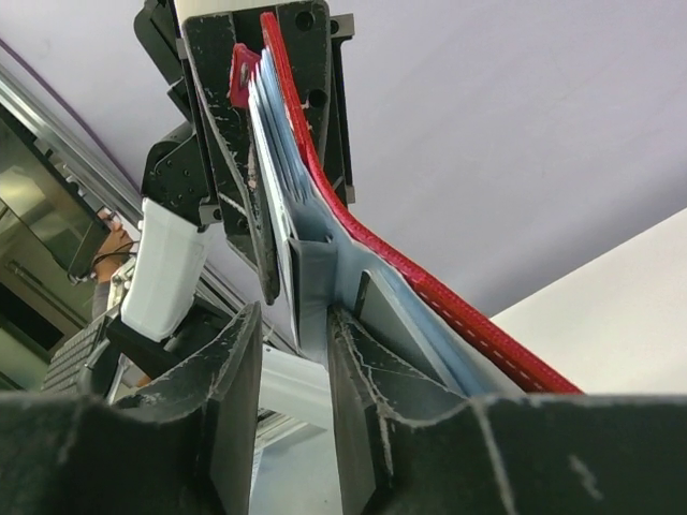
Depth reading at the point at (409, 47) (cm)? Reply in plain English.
Its depth is about 59.8 cm.

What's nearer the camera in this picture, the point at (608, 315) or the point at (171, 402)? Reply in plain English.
That would be the point at (171, 402).

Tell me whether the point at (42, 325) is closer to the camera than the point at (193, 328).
no

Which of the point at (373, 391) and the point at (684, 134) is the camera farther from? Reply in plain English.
The farther one is the point at (684, 134).

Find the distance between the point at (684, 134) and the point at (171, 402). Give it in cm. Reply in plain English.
approx 74.0 cm

